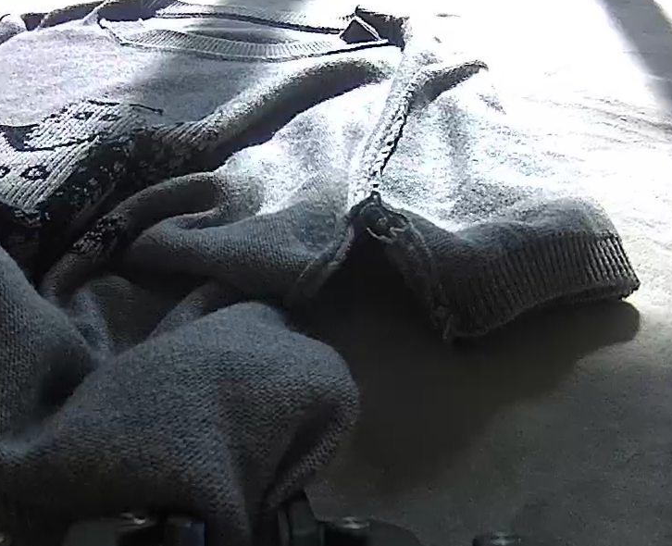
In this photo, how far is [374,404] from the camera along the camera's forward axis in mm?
184

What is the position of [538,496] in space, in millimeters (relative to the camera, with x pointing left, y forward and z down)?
(-53, 163, 55)

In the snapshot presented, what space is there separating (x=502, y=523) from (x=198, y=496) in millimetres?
86

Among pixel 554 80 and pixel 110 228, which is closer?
pixel 110 228

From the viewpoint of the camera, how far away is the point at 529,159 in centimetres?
27.1

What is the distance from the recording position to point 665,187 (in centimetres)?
28.7

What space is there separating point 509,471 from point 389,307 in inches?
2.55

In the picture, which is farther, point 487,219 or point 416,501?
point 487,219

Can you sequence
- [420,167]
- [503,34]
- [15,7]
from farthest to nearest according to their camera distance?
[15,7] → [503,34] → [420,167]

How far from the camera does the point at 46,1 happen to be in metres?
0.50

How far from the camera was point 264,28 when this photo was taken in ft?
1.36

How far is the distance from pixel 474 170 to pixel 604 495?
138 mm

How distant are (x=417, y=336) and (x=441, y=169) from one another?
0.10 m

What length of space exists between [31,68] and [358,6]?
0.685 feet

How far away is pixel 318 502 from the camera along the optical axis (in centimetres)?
16.0

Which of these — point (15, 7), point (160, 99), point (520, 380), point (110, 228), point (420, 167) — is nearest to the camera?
point (520, 380)

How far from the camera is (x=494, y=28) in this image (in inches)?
17.00

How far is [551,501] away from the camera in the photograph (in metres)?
0.16

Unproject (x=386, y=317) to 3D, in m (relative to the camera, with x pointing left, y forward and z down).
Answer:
(-0.015, 0.208, 0.013)

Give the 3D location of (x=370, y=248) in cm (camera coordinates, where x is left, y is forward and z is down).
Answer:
(-1.1, 22.5, -0.8)

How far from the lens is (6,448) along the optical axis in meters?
0.11

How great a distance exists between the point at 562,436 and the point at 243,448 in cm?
10.1

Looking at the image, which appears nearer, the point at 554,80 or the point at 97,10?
the point at 554,80
